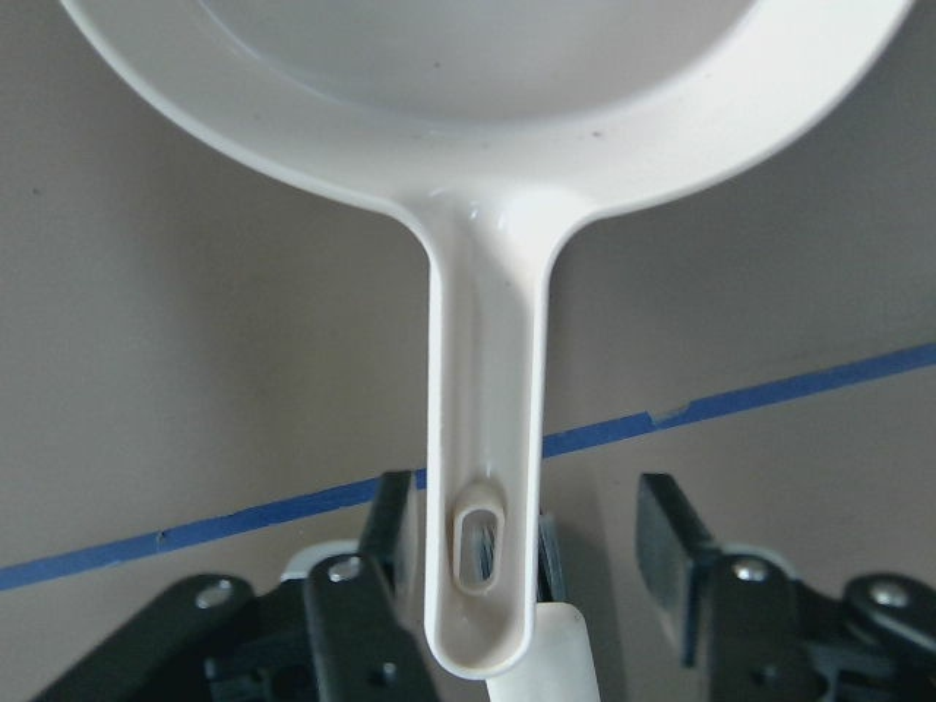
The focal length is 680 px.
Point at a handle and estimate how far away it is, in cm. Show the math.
Position in the image: (492, 247)
Edges: (441, 661), (499, 195)
Size in pixels = sqrt((499 - 441)^2 + (661 - 195)^2) = 470 px
Real size: about 12.5 cm
Distance from the camera = focal length * real size / size in pixels = 680 * 12.5 / 470 = 18.1 cm
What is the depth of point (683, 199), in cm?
24.3
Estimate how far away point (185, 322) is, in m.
0.231
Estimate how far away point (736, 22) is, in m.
0.215
